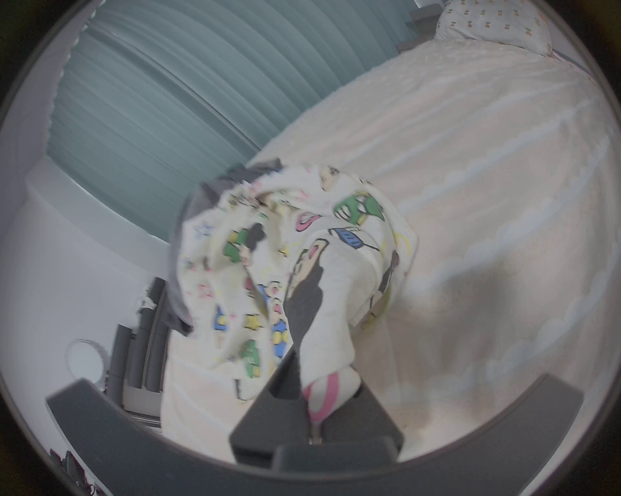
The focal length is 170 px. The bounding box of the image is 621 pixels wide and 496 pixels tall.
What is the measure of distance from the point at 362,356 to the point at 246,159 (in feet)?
4.66

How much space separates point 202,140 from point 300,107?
0.76 m

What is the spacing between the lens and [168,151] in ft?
3.19

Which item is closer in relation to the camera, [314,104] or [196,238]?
[196,238]

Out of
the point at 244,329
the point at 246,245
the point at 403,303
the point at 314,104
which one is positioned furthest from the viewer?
the point at 314,104

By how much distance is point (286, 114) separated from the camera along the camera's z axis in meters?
0.96

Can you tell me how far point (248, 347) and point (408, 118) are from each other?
0.40 meters

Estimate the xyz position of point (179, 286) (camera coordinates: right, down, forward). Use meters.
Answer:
(-0.191, 0.057, 0.204)

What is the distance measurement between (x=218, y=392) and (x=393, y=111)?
0.56m

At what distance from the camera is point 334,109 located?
0.47m

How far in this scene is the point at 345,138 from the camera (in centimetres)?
29.9

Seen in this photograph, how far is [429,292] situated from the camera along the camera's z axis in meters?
0.10

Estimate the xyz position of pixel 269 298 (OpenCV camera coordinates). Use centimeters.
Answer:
(-3.9, 4.8, 15.5)

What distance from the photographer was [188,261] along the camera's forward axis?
0.20 meters

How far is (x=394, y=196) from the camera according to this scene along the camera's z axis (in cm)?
16.3

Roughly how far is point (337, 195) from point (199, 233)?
0.622ft

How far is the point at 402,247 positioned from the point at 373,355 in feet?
0.29

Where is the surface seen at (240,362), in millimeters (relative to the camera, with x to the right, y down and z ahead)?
(-92, 151, 185)

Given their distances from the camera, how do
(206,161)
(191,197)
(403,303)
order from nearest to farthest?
(403,303) < (191,197) < (206,161)

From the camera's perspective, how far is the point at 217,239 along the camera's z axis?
203mm

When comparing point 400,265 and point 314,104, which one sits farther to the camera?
point 314,104

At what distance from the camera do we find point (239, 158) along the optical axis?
3.782ft

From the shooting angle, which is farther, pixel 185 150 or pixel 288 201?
pixel 185 150
